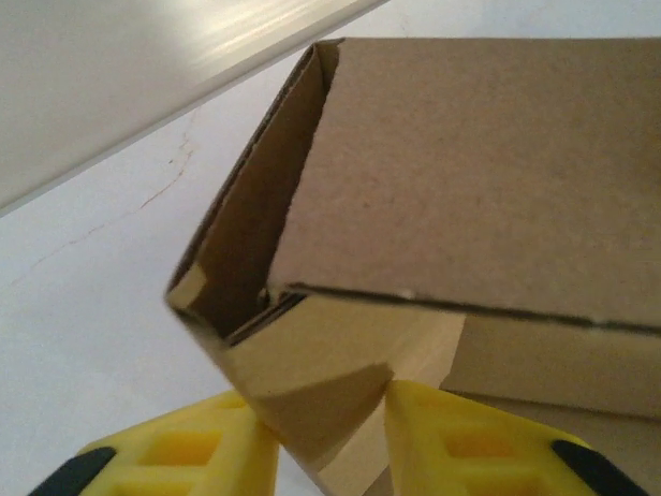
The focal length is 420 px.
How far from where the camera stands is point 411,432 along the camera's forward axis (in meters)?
0.070

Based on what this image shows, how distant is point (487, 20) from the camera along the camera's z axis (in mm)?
373

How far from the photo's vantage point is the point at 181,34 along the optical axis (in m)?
0.331

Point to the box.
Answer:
(487, 170)

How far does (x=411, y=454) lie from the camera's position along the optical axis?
70mm

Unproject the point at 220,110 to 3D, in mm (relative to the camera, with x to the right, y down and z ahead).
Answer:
(-87, -109, 331)

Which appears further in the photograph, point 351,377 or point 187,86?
point 187,86

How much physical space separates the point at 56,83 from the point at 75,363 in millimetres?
201

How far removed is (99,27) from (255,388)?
32.4cm

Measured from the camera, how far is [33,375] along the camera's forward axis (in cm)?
21.0

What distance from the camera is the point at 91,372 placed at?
0.208 m

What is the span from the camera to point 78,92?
303 millimetres

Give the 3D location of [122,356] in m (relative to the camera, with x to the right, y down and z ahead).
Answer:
(-0.105, 0.055, 0.211)

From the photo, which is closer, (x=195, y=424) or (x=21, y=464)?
(x=195, y=424)

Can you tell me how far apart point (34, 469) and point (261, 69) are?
1.052ft

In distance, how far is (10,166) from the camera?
0.986 ft

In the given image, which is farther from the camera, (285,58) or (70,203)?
(285,58)

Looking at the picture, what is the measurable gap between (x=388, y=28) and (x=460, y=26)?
0.063 meters
